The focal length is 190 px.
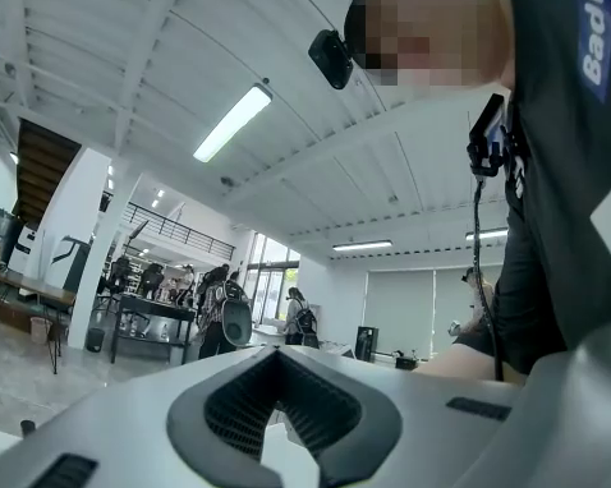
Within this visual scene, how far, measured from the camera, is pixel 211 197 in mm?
3159

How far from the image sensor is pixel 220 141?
1.69 m

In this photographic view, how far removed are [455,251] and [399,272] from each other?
4.772 ft

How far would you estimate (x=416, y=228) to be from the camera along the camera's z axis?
3.07m

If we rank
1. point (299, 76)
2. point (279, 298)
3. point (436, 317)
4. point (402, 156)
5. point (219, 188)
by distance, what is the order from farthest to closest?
point (279, 298)
point (436, 317)
point (219, 188)
point (402, 156)
point (299, 76)

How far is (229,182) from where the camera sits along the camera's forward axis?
2.27m

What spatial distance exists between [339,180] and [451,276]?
12.179ft

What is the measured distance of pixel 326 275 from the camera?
576.0 cm

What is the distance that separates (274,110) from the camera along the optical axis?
1.69 metres

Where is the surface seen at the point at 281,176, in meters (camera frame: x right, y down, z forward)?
(-0.286, -0.857, 2.374)

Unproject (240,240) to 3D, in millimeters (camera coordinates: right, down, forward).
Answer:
(-2186, -121, 6296)

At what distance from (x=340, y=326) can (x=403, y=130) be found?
187.52 inches

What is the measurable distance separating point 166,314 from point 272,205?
249.5 cm

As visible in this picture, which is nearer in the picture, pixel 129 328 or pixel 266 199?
pixel 129 328

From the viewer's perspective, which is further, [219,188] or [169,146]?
[219,188]

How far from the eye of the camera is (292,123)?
1822mm

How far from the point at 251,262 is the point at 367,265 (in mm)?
3684

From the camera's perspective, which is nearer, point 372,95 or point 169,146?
point 372,95

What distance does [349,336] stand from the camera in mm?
4854

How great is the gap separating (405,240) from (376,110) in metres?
3.10

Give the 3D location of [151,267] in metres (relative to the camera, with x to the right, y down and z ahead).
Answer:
(-2.774, 0.412, 2.810)

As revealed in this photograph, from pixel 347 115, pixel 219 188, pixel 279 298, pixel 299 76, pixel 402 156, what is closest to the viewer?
pixel 299 76

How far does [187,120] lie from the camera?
1.78m
